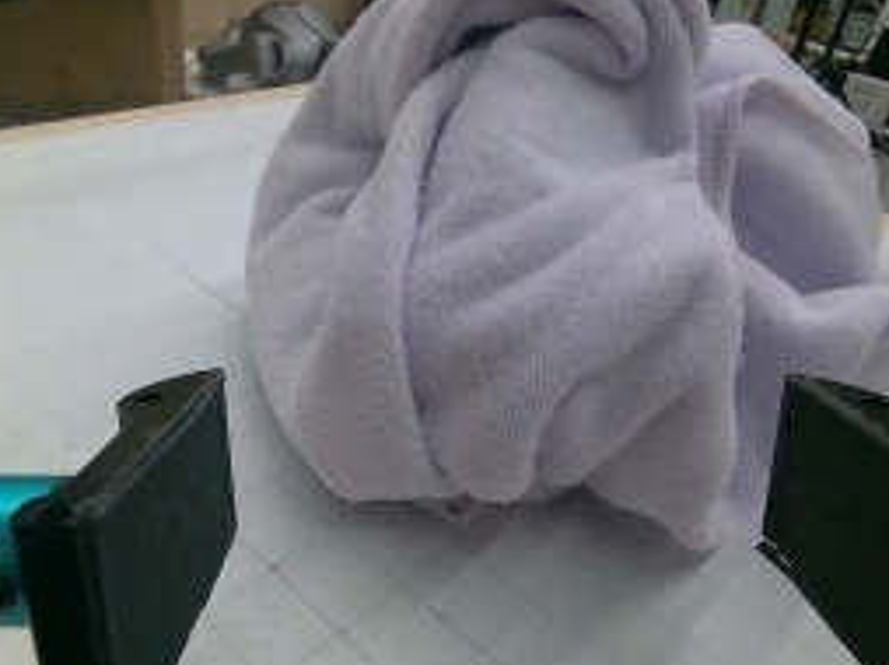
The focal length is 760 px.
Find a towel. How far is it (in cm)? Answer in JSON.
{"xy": [568, 215], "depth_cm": 15.9}
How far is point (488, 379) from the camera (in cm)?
15.6
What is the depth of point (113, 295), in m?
0.267
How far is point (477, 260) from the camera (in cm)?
15.7
